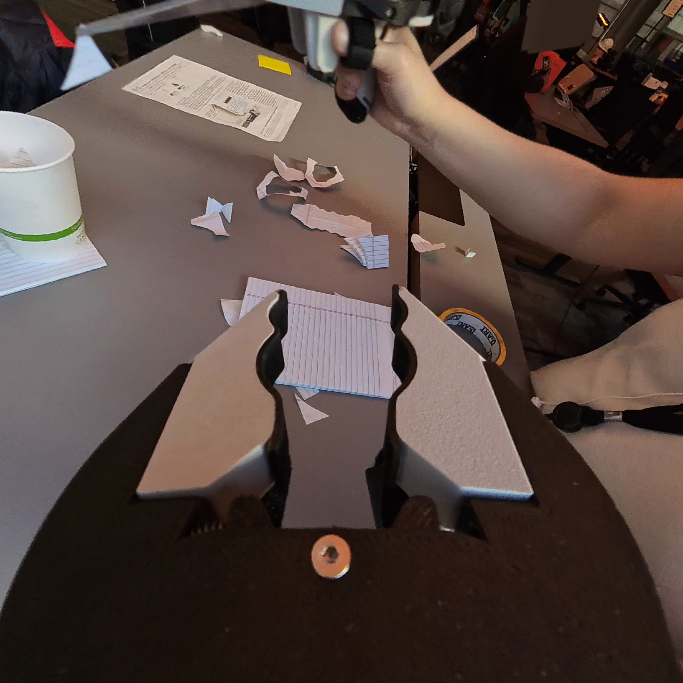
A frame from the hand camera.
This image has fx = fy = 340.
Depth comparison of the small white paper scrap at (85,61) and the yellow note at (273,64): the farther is the yellow note.
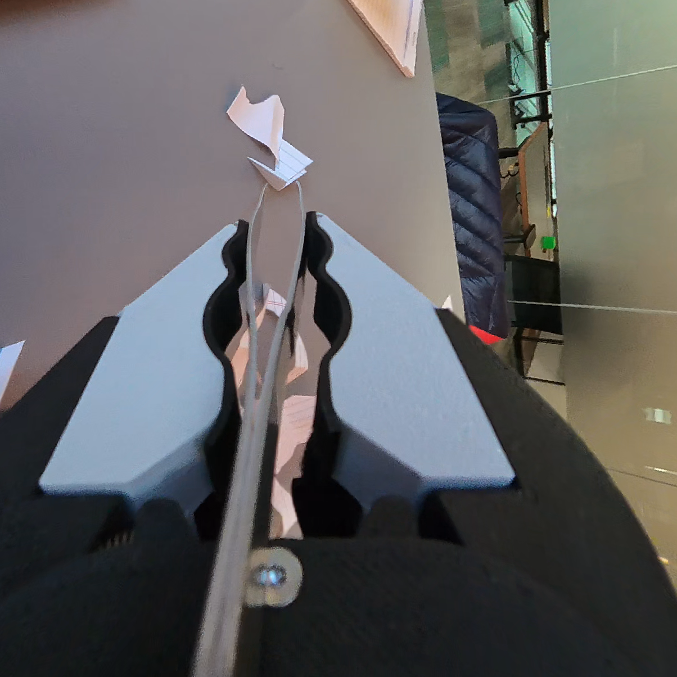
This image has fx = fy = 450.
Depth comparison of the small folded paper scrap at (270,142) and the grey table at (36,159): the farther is the small folded paper scrap.
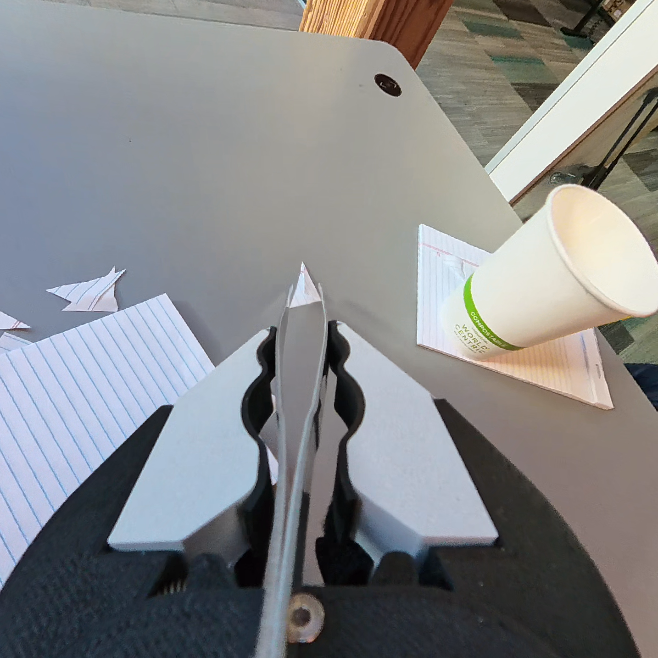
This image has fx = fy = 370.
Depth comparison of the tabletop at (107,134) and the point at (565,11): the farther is the point at (565,11).
